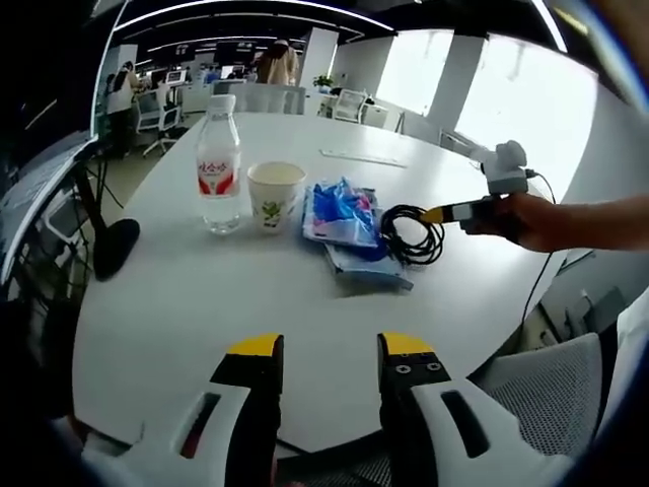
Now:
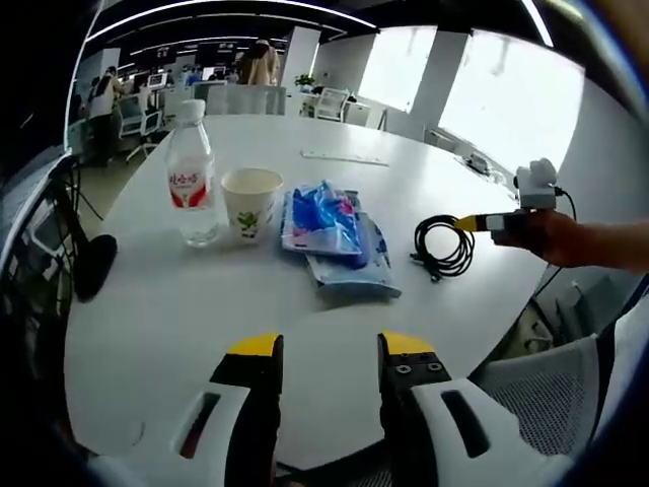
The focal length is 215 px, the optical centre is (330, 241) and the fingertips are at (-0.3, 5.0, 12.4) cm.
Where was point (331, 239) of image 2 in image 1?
[350, 230]
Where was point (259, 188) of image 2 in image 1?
[283, 179]
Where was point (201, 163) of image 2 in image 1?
[229, 154]
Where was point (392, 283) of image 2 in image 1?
[405, 276]
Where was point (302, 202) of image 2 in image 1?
[322, 196]
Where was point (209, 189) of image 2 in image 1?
[236, 178]
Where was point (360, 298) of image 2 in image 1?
[375, 287]
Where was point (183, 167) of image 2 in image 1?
[212, 157]
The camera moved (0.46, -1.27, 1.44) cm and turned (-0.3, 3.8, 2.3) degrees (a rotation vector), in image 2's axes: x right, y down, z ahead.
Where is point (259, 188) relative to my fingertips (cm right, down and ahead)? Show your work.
Same point in image 1: (283, 179)
Lens distortion: small
Corrected for the turn = (283, 179) rotated by (0.3, -3.8, -2.3) degrees = (265, 179)
Parallax in y = 179 − 188 = -9 px, too small to triangulate
Estimated depth ≈ 26.2 cm
Right of the camera ≈ -9.3 cm
Down from the camera ≈ -7.0 cm
From the fingertips = (right, down, depth) − fingertips = (-9.3, -7.0, 26.2) − (-0.3, 5.0, 12.4) = (-9.0, -12.0, 13.8) cm
Would closing now pinch that exact spot? no
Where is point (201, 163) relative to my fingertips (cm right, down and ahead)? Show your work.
Same point in image 1: (229, 154)
Lens distortion: too large to triangulate
Estimated depth ≈ 17.5 cm
Right of the camera ≈ -12.9 cm
Down from the camera ≈ -7.8 cm
From the fingertips = (right, down, depth) − fingertips = (-12.9, -7.8, 17.5) − (-0.3, 5.0, 12.4) = (-12.6, -12.8, 5.1) cm
Would closing now pinch that exact spot? no
